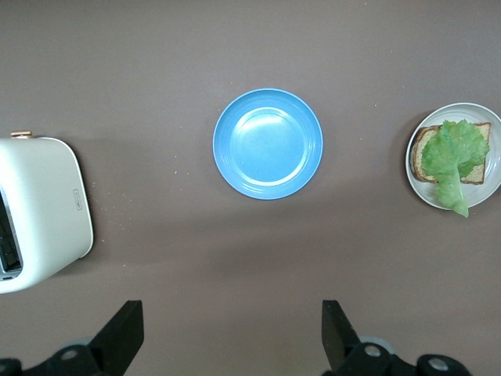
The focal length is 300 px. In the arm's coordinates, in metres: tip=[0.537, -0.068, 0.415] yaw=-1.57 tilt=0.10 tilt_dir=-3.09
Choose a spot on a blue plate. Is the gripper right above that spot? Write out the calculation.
Blue plate: pixel (268, 141)
Going straight down, the gripper lands at: (246, 184)
Gap right in the picture ≈ 0.042 m
Gap up in the picture ≈ 0.079 m
Picture right, in the arm's axes = (cos(yaw), sin(yaw)) = (cos(-1.57), sin(-1.57)) = (0.001, -1.000)
Picture up, in the arm's axes = (-sin(yaw), cos(yaw)) = (1.000, 0.001)
Move = gap right · picture right + gap up · picture up = 0.042 · (0.001, -1.000) + 0.079 · (1.000, 0.001) = (0.079, -0.042) m
Target = tip + move = (0.537, -0.068) + (0.079, -0.042) = (0.616, -0.110) m
Distance to move = √(0.079² + (-0.042)²) = 0.089 m
Lined up (within 0.02 m)? 0.089 ≥ 0.02, so no
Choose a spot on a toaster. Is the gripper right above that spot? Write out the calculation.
Toaster: pixel (45, 225)
Going straight down, the gripper lands at: (246, 184)
Gap right in the picture ≈ -0.298 m
Gap up in the picture ≈ -0.036 m
Picture right, in the arm's axes = (cos(yaw), sin(yaw)) = (cos(-1.57), sin(-1.57)) = (0.001, -1.000)
Picture up, in the arm's axes = (-sin(yaw), cos(yaw)) = (1.000, 0.001)
Move = gap right · picture right + gap up · picture up = -0.298 · (0.001, -1.000) + (-0.036) · (1.000, 0.001) = (-0.036, 0.298) m
Target = tip + move = (0.537, -0.068) + (-0.036, 0.298) = (0.501, 0.230) m
Distance to move = √((-0.036)² + 0.298²) = 0.300 m
Lined up (within 0.02 m)? 0.300 ≥ 0.02, so no
